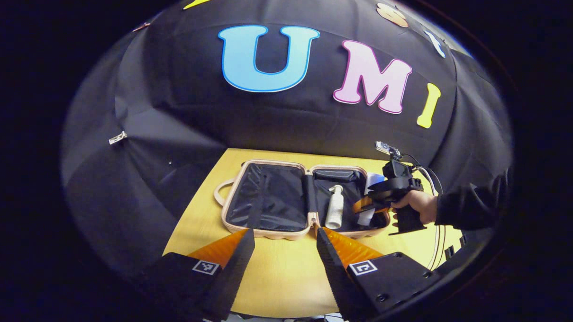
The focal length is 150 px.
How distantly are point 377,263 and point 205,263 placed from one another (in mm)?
116

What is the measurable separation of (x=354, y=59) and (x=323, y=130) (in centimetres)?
35.8

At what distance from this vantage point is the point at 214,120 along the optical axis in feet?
1.84

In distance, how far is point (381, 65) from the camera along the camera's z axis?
1.274 ft

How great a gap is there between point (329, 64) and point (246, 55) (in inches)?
11.17

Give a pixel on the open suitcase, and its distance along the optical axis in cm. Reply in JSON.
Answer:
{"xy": [286, 235], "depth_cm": 33.5}

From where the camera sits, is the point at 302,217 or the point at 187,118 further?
the point at 187,118

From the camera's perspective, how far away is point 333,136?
24.39 inches

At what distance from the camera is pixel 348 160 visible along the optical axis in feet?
2.30

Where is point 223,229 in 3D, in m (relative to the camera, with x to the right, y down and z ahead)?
(-0.180, 0.223, 0.364)

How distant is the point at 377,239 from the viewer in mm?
353

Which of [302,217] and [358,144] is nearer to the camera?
[302,217]

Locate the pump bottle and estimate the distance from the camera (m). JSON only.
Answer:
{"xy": [334, 209], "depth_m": 0.409}

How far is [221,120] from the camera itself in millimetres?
564

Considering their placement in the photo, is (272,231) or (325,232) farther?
(272,231)

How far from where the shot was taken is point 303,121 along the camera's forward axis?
1.883 ft

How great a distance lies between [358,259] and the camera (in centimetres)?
7.9

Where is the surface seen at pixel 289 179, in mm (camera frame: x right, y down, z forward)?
(10, 71, 514)

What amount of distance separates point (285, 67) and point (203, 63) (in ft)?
1.00
